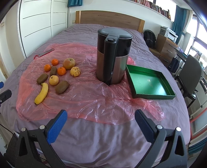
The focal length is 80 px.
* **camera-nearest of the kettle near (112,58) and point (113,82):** kettle near (112,58)
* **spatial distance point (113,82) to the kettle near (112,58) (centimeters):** 16.5
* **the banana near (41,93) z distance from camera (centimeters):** 27.6
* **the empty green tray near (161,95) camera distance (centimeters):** 30.0
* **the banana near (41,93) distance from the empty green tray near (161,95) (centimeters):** 55.2
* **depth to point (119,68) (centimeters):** 31.0
